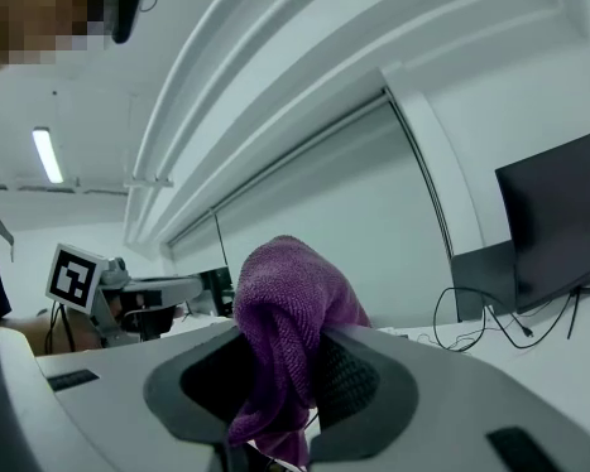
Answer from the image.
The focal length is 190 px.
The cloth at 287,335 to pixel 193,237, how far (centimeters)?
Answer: Roughly 249.7 centimeters in a straight line.
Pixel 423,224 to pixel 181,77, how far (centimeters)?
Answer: Roughly 127.9 centimeters in a straight line.
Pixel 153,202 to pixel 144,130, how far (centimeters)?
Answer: Roughly 123.5 centimeters in a straight line.
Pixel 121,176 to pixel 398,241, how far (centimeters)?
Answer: Roughly 419.1 centimeters in a straight line.
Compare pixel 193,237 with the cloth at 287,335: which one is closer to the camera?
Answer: The cloth at 287,335 is closer.
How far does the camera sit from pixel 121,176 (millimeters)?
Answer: I'd say 2602 millimeters.
